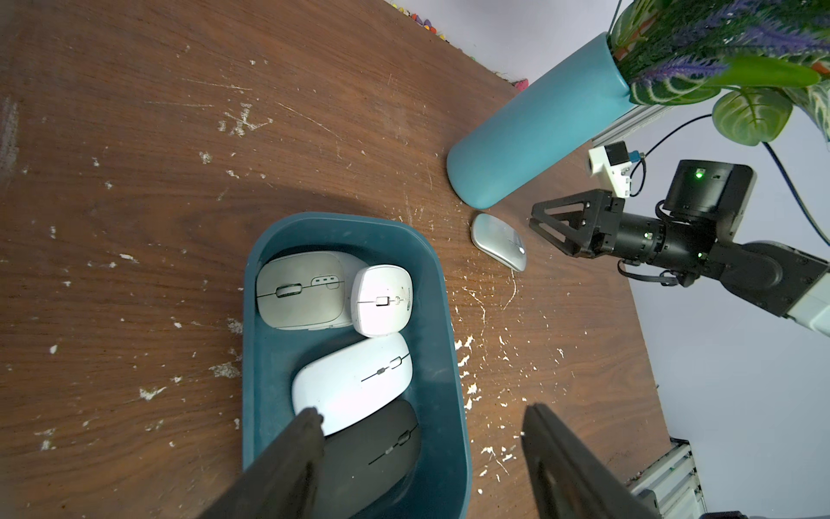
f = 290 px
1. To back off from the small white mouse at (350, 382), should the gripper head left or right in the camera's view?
right
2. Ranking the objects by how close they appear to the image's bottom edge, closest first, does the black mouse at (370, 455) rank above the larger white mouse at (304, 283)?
yes
